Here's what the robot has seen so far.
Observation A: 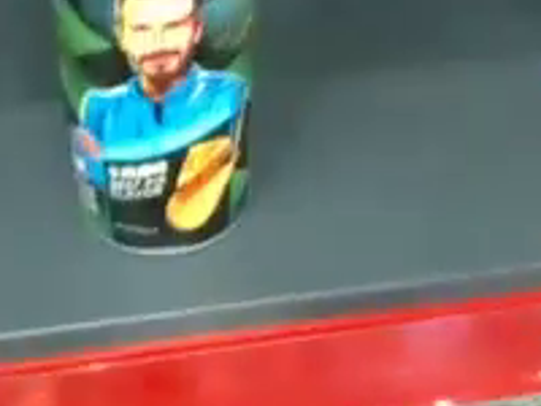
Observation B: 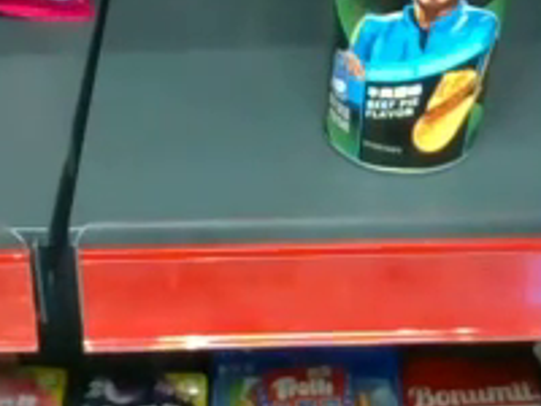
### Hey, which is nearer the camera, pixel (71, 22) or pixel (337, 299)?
pixel (337, 299)

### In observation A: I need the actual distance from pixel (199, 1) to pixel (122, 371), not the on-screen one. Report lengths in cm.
11.7

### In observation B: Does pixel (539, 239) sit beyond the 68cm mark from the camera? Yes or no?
no

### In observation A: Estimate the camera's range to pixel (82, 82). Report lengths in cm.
27.5

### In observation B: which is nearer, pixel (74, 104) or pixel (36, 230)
pixel (36, 230)

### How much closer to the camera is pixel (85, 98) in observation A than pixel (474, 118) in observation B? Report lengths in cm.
8.4

